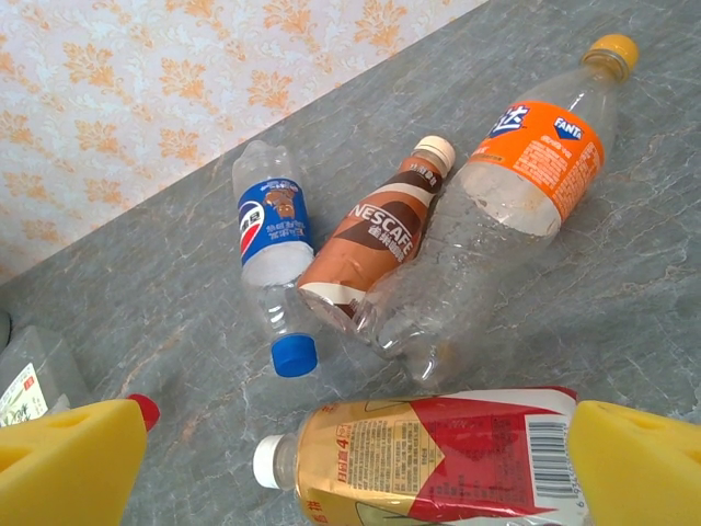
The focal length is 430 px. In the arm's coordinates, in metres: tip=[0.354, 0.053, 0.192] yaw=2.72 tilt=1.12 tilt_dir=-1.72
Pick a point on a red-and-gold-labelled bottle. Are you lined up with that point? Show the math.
Red-and-gold-labelled bottle: at (438, 449)
Spot straight below the gripper: (490, 478)
Gap right in the picture ≈ -0.021 m
Gap up in the picture ≈ 0.013 m
Picture right, in the arm's axes = (cos(yaw), sin(yaw)) = (cos(2.72), sin(2.72)) = (-0.912, 0.409)
Picture up, in the arm's axes = (-sin(yaw), cos(yaw)) = (-0.409, -0.912)
Move = gap right · picture right + gap up · picture up = -0.021 · (-0.912, 0.409) + 0.013 · (-0.409, -0.912) = (0.014, -0.020) m
Goal = tip + move = (0.354, 0.053) + (0.014, -0.020) = (0.368, 0.033) m
Length of the move = √(0.014² + (-0.020)²) = 0.024 m
Lined up (within 0.02 m)? 0.024 ≥ 0.02, so no
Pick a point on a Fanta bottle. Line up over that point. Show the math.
Fanta bottle: at (515, 176)
Spot straight below the gripper: (490, 478)
Gap right in the picture ≈ 0.041 m
Gap up in the picture ≈ 0.146 m
Picture right, in the arm's axes = (cos(yaw), sin(yaw)) = (cos(2.72), sin(2.72)) = (-0.912, 0.409)
Picture up, in the arm's axes = (-sin(yaw), cos(yaw)) = (-0.409, -0.912)
Move = gap right · picture right + gap up · picture up = 0.041 · (-0.912, 0.409) + 0.146 · (-0.409, -0.912) = (-0.097, -0.116) m
Goal = tip + move = (0.354, 0.053) + (-0.097, -0.116) = (0.257, -0.063) m
Length of the move = √((-0.097)² + (-0.116)²) = 0.151 m
Lined up before the move (within 0.02 m)? 0.151 ≥ 0.02, so no
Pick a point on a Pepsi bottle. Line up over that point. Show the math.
Pepsi bottle: at (272, 235)
Spot straight below the gripper: (490, 478)
Gap right in the picture ≈ -0.141 m
Gap up in the picture ≈ 0.181 m
Picture right, in the arm's axes = (cos(yaw), sin(yaw)) = (cos(2.72), sin(2.72)) = (-0.912, 0.409)
Picture up, in the arm's axes = (-sin(yaw), cos(yaw)) = (-0.409, -0.912)
Move = gap right · picture right + gap up · picture up = -0.141 · (-0.912, 0.409) + 0.181 · (-0.409, -0.912) = (0.055, -0.223) m
Goal = tip + move = (0.354, 0.053) + (0.055, -0.223) = (0.409, -0.170) m
Length of the move = √(0.055² + (-0.223)²) = 0.230 m
Lined up before the move (within 0.02 m)? 0.230 ≥ 0.02, so no
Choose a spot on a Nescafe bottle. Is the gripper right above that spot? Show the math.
Nescafe bottle: at (367, 242)
Spot straight below the gripper: (490, 478)
Gap right in the picture ≈ -0.056 m
Gap up in the picture ≈ 0.142 m
Picture right, in the arm's axes = (cos(yaw), sin(yaw)) = (cos(2.72), sin(2.72)) = (-0.912, 0.409)
Picture up, in the arm's axes = (-sin(yaw), cos(yaw)) = (-0.409, -0.912)
Move = gap right · picture right + gap up · picture up = -0.056 · (-0.912, 0.409) + 0.142 · (-0.409, -0.912) = (-0.007, -0.152) m
Goal = tip + move = (0.354, 0.053) + (-0.007, -0.152) = (0.347, -0.099) m
Length of the move = √((-0.007)² + (-0.152)²) = 0.152 m
Lined up (within 0.02 m)? 0.152 ≥ 0.02, so no
